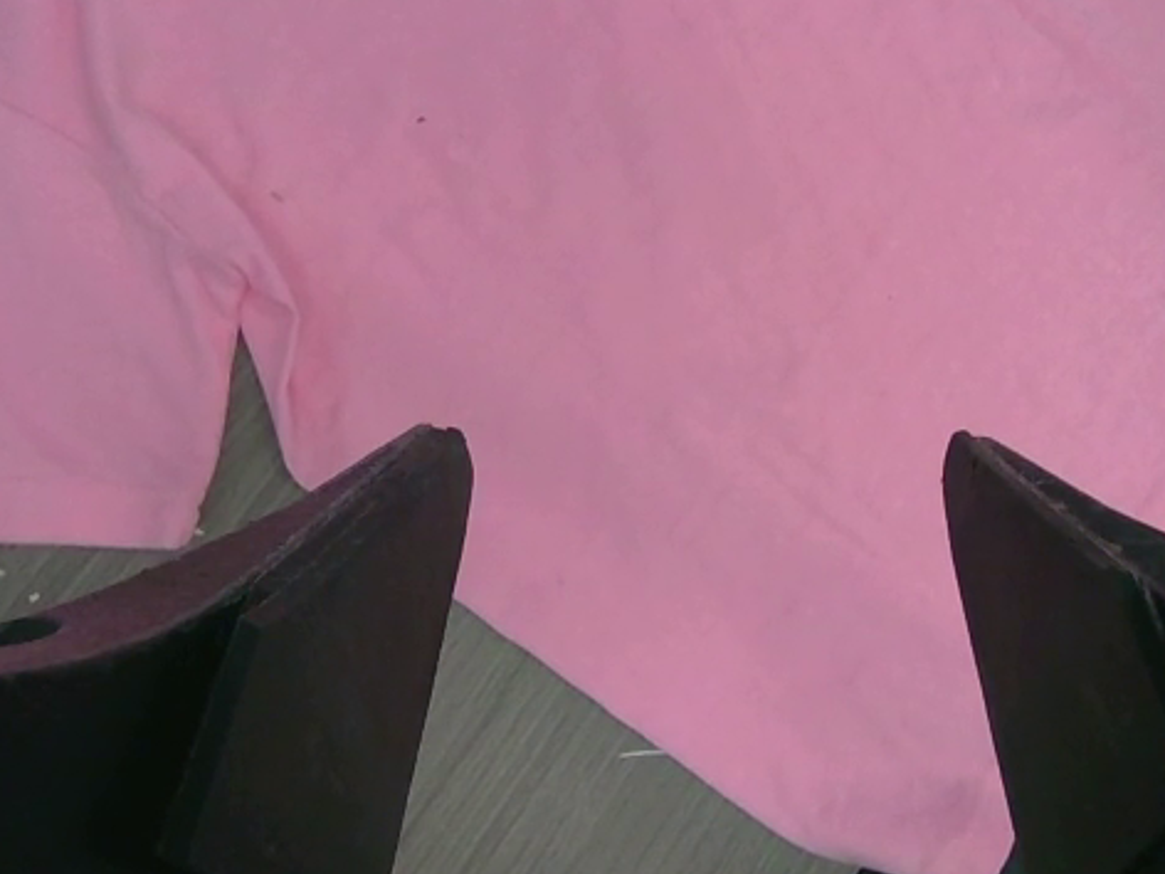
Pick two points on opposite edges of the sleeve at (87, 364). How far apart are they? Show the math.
Physical size ≈ 13.8 cm
Opposite edges: (87, 151), (87, 541)
Size in the image = 541 - 151 = 390 px
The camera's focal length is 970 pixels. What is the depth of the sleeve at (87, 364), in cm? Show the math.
Depth = focal length * physical size / size in the image = 970 * 13.8 / 390 = 34.3 cm
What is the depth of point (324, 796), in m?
0.10
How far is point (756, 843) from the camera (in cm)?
38.1
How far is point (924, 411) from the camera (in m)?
0.41
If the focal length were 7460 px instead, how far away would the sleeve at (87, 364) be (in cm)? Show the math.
Depth = focal length * physical size / size in the image = 7460 * 13.8 / 390 = 264.0 cm
